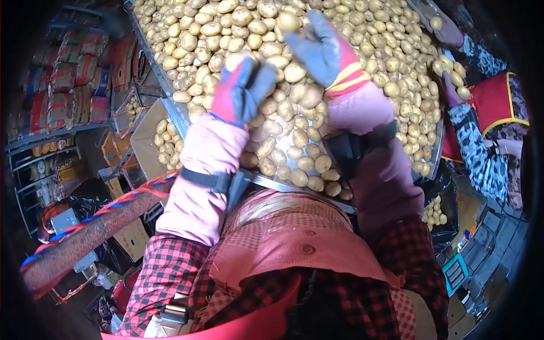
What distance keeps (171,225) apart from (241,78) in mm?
257

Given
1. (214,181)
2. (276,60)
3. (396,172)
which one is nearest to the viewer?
(396,172)

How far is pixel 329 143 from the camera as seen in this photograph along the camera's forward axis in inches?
8.65

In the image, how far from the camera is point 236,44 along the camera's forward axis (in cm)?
32.2

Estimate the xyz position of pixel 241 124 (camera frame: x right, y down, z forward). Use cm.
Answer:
(-4.5, -7.8, 27.2)

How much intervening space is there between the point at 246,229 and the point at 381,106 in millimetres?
288

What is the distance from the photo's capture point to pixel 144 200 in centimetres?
20.8

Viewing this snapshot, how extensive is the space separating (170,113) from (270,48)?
36.2cm

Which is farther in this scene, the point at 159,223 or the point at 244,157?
the point at 244,157

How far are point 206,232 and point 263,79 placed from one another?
286mm

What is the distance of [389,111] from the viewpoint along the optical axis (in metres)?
0.189

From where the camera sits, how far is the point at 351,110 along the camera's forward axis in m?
0.202

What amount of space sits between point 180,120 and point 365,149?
1.628 feet

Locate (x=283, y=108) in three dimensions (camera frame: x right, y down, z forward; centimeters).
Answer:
(3.3, -15.2, 38.9)

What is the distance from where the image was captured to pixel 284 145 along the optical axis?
50.0 centimetres

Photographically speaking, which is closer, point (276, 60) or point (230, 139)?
point (230, 139)

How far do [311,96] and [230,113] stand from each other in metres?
0.220

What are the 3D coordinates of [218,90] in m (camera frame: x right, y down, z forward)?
(-0.081, -0.134, 0.252)

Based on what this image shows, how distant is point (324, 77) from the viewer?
0.217 meters

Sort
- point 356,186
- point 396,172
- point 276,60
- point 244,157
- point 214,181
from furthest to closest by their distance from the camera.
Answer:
point 244,157
point 276,60
point 214,181
point 356,186
point 396,172

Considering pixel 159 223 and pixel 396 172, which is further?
pixel 159 223

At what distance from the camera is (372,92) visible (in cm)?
18.4

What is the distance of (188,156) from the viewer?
25.1 cm
